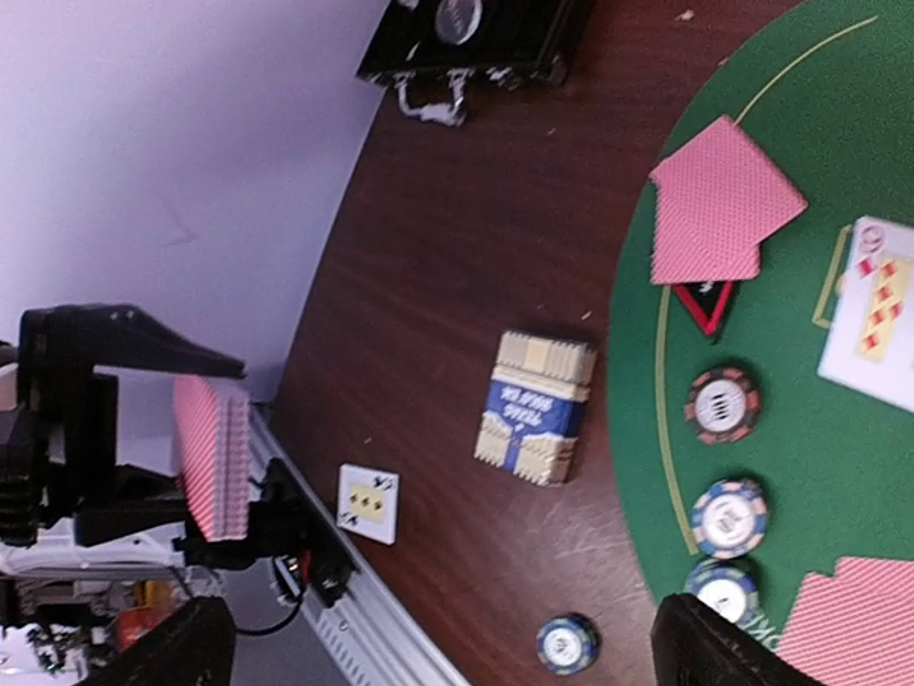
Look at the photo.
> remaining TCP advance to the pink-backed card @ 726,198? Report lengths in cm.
21
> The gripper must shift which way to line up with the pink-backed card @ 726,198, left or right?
right
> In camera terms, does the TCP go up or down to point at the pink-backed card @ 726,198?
up
